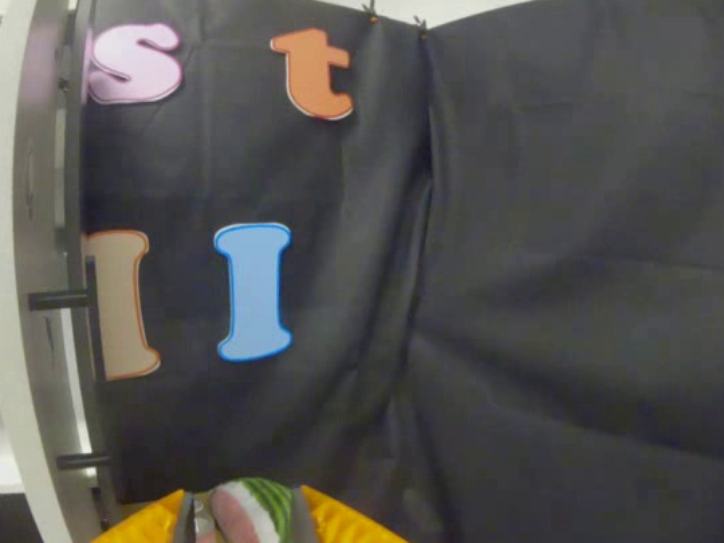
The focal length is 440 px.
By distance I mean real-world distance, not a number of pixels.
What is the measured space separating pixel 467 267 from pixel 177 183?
0.520 meters

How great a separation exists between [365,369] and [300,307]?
0.197 meters

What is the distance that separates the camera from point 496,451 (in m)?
0.680

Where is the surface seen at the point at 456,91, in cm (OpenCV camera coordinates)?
(21.9, -41.6, 81.5)

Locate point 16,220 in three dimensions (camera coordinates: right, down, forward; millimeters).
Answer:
(-122, -26, 119)

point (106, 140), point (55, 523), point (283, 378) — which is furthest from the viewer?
point (283, 378)

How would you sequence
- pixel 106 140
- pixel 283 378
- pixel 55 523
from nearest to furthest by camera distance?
pixel 55 523, pixel 106 140, pixel 283 378

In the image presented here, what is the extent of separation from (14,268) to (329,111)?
0.726 m

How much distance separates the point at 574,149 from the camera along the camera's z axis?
0.633 metres

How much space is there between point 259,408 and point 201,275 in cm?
28.8

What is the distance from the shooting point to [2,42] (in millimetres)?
104

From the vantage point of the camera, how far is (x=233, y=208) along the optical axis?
667mm

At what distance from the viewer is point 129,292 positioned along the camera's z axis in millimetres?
576

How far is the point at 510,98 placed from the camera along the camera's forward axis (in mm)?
726

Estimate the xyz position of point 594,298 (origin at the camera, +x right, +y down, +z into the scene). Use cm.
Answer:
(36.4, 3.3, 59.7)

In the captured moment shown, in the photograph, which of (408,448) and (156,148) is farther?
(408,448)

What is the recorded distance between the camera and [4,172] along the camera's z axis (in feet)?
0.360

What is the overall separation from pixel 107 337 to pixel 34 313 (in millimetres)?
488

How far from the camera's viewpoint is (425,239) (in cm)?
85.0

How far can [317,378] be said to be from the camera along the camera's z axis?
75.4 cm

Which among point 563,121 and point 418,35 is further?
point 418,35

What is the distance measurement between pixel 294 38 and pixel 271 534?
0.950 meters

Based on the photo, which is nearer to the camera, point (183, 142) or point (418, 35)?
point (183, 142)
